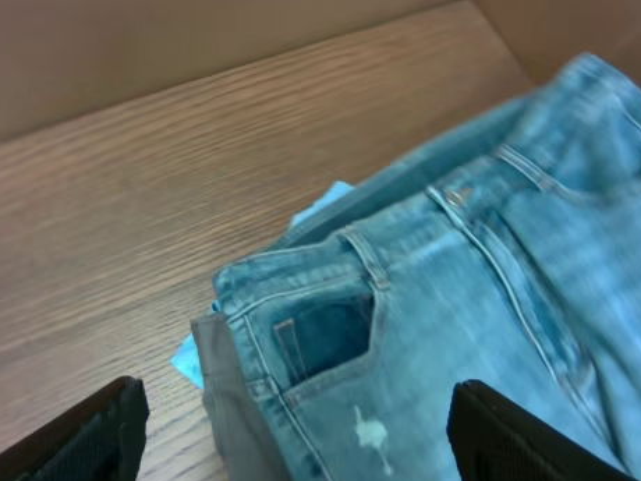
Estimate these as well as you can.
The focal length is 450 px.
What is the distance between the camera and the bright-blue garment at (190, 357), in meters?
Approximately 0.309 meters.
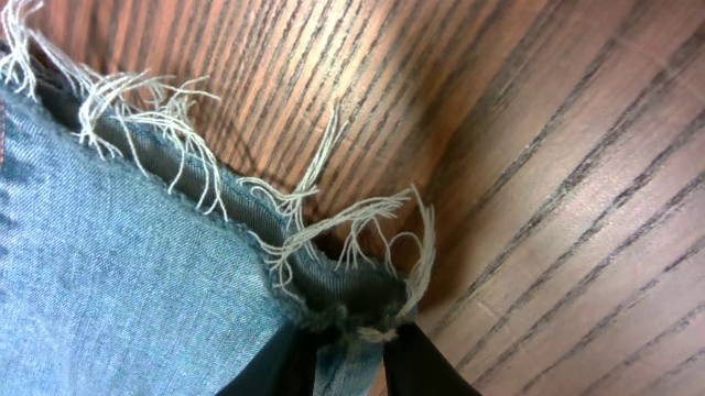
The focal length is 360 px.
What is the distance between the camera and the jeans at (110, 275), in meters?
Approximately 0.110 meters.
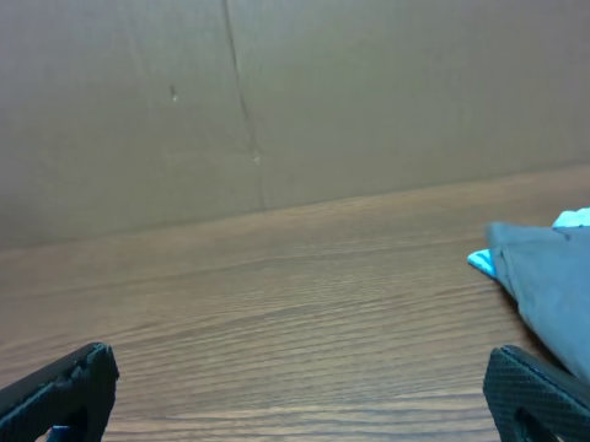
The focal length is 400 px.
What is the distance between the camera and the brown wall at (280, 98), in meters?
Approximately 0.586 meters.
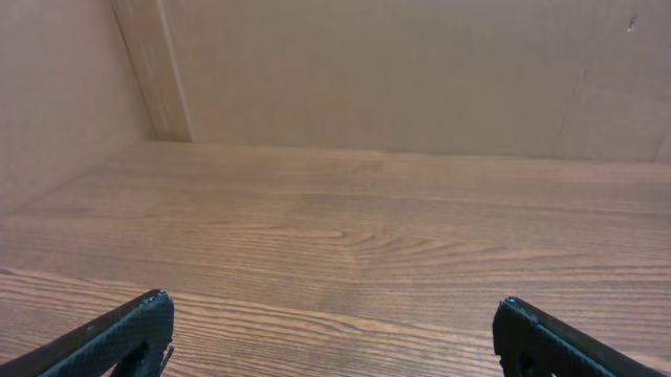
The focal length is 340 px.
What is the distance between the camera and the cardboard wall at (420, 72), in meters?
Approximately 0.546 meters.
